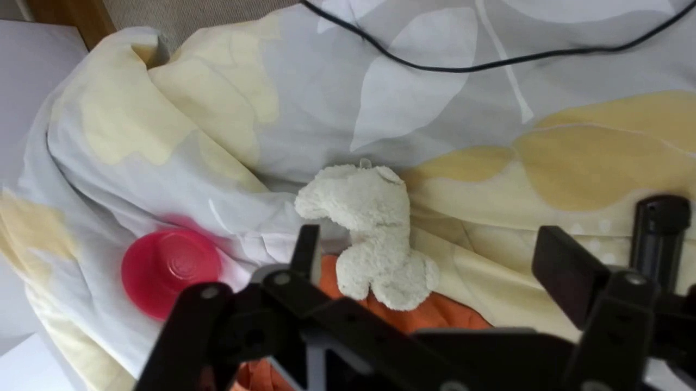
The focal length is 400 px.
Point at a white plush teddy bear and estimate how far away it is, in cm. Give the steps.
Position in the image: (354, 194)
Endpoints: (334, 166), (411, 309)
Size in pixels = sqrt((411 - 334)^2 + (309 - 166)^2) = 162 px
Actual size ≈ 17.5 cm
Distance from the camera = focal length * actual size / size in pixels = 400 * 17.5 / 162 = 43.2 cm
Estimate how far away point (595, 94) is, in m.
0.388
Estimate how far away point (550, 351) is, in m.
0.089
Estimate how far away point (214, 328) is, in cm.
9.3
